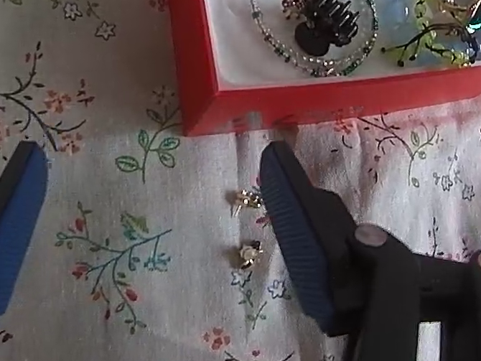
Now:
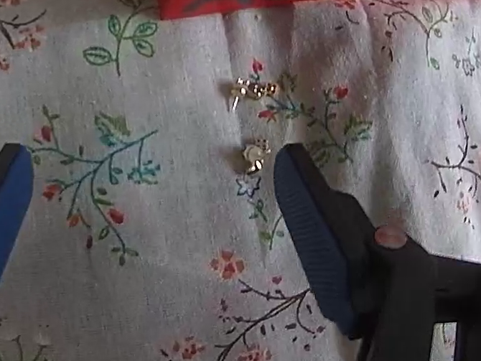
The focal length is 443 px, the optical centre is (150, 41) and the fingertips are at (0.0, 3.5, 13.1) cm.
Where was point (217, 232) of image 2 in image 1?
[211, 312]
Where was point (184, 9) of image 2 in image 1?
[205, 131]
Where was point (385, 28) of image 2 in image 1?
[374, 152]
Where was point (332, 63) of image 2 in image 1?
[324, 182]
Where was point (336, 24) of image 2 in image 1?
[332, 147]
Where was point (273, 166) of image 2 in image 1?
[264, 263]
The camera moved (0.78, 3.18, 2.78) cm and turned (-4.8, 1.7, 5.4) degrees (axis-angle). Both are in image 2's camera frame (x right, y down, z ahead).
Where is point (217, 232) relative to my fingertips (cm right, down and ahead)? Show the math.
Match in image 1: (211, 312)
Lens distortion: too large to triangulate
Depth ≈ 13.8 cm
Right of the camera ≈ 2.3 cm
Down from the camera ≈ 6.4 cm
Offset = (right, down, depth) − fingertips = (2.3, 6.4, 13.8) − (0.0, 3.5, 13.1) = (2.3, 2.9, 0.7) cm
Would closing now pinch that exact spot? no
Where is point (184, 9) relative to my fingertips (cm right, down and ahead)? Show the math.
Match in image 1: (205, 131)
Lens distortion: small
Without the rotation = (205, 131) rotated by (4.8, -1.7, -5.4) degrees = (197, 88)
Parallax in y = 88 − 9 = 79 px
Pixels from centre = 88 − 41 = 47 px
Depth = (focal length × move down − pixels from centre × move ahead) ÷ parallax = (443 × 3.18 − 47 × 2.78) ÷ 79 = (1408.74 − 130.66) ÷ 79 = 1278.08 ÷ 79 = 16.2 cm
Right of the camera = (x − centre x) × depth ÷ focal length = (184 − 150) × 16.2 ÷ 443 = 1.2 cm
Down from the camera = (y − centre y) × depth ÷ focal length = (9 − 41) × 16.2 ÷ 443 = -1.2 cm
Offset = (right, down, depth) − fingertips = (1.2, -1.2, 16.2) − (0.0, 3.5, 13.1) = (1.2, -4.7, 3.1) cm
Would closing now pinch that exact spot? no
